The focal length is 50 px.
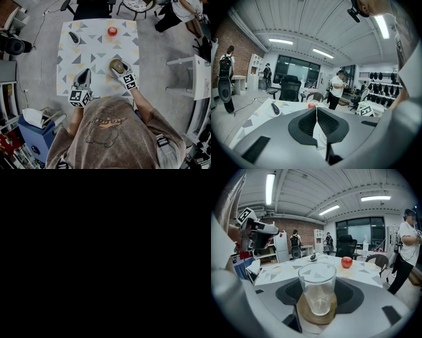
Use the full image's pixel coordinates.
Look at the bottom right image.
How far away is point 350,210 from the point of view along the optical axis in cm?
221.6

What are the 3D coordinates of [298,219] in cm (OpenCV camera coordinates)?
(-129.8, -221.9, 286.8)

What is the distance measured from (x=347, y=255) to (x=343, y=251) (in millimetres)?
139

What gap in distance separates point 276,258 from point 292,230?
6.098ft

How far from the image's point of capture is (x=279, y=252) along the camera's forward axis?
1.917 meters

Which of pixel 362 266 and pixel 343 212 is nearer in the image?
pixel 362 266

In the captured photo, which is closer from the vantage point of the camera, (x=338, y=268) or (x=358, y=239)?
(x=338, y=268)

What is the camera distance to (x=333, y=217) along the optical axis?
11.298ft

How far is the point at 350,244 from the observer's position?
99.9cm

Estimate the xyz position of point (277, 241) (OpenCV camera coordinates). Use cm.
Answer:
(-179.2, -49.6, 180.8)

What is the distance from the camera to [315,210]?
2.263 metres

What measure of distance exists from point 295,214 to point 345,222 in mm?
3645

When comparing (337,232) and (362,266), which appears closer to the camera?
(362,266)

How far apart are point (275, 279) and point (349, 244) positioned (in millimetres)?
1303

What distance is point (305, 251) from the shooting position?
3390 millimetres

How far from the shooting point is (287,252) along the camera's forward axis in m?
2.174

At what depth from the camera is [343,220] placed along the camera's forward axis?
328.6 centimetres
